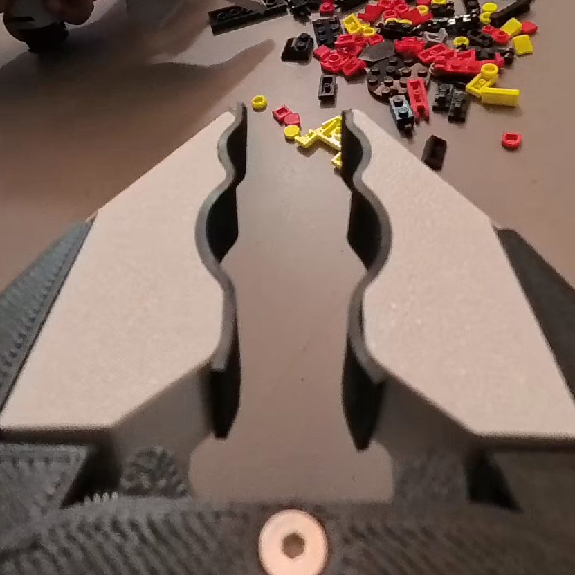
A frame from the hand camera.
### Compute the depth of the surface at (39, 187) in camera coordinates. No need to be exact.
Somewhere near 28 centimetres.

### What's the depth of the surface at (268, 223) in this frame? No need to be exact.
24 centimetres from the camera.

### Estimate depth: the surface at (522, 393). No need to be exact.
Estimated at 7 centimetres.

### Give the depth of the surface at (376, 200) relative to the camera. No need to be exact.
It's about 10 centimetres away.

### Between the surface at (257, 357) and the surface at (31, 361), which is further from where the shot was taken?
It's the surface at (257, 357).

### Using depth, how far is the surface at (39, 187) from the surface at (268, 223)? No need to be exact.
Just about 12 centimetres.

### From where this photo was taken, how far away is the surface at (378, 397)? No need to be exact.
8 centimetres from the camera.

